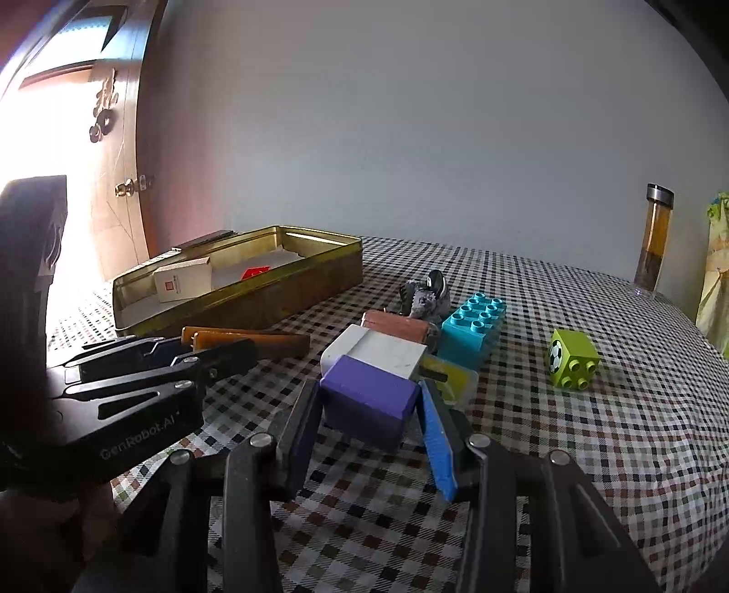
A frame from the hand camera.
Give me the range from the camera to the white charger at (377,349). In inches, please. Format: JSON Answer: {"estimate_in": 6}
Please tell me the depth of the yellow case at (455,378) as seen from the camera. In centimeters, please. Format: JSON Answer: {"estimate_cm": 15}
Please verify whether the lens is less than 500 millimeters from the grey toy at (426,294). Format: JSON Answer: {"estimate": true}
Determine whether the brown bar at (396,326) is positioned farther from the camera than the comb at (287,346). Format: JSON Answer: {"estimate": false}
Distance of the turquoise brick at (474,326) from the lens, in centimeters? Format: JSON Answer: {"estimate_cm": 17}
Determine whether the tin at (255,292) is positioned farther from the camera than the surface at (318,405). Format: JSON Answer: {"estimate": true}
